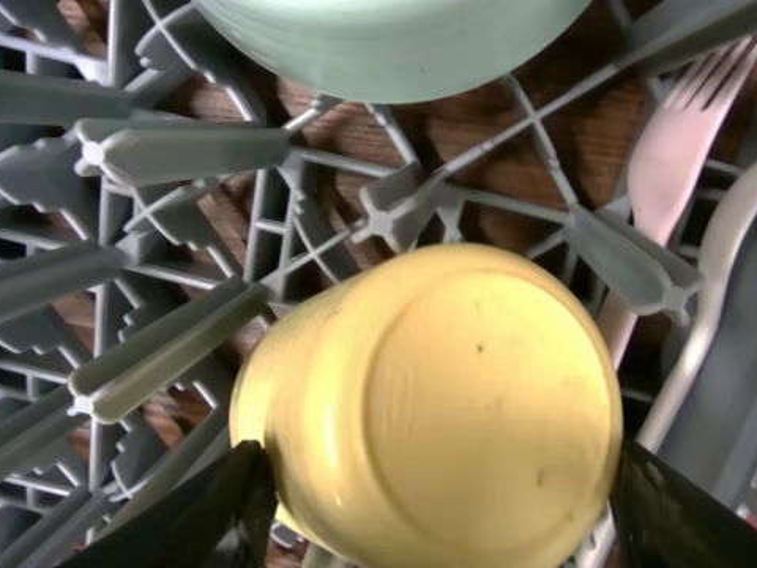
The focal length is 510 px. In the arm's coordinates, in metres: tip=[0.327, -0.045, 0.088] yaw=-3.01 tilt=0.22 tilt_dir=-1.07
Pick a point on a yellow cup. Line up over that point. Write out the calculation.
Yellow cup: at (428, 403)
Where the gripper would land: (439, 466)
Gap right in the image ≈ -0.001 m
Gap up in the image ≈ 0.018 m
Image right, in the arm's axes = (cos(yaw), sin(yaw)) = (cos(-3.01), sin(-3.01)) = (-0.991, -0.131)
Image up, in the arm's axes = (-sin(yaw), cos(yaw)) = (0.131, -0.991)
Move = gap right × image right + gap up × image up = -0.001 × (-0.991, -0.131) + 0.018 × (0.131, -0.991) = (0.003, -0.018) m
Goal = tip + move = (0.327, -0.045) + (0.003, -0.018) = (0.330, -0.063) m
Length of the move = √(0.003² + (-0.018)²) = 0.018 m
Already lined up (within 0.02 m)? 0.018 < 0.02, so yes
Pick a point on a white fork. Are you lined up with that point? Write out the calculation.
White fork: at (675, 141)
Where the gripper would land: (439, 466)
Gap right in the image ≈ 0.059 m
Gap up in the image ≈ 0.060 m
Image right, in the arm's axes = (cos(yaw), sin(yaw)) = (cos(-3.01), sin(-3.01)) = (-0.991, -0.131)
Image up, in the arm's axes = (-sin(yaw), cos(yaw)) = (0.131, -0.991)
Move = gap right × image right + gap up × image up = 0.059 × (-0.991, -0.131) + 0.060 × (0.131, -0.991) = (-0.051, -0.067) m
Goal = tip + move = (0.327, -0.045) + (-0.051, -0.067) = (0.276, -0.112) m
Length of the move = √((-0.051)² + (-0.067)²) = 0.084 m
Lined up (within 0.02 m)? 0.084 ≥ 0.02, so no
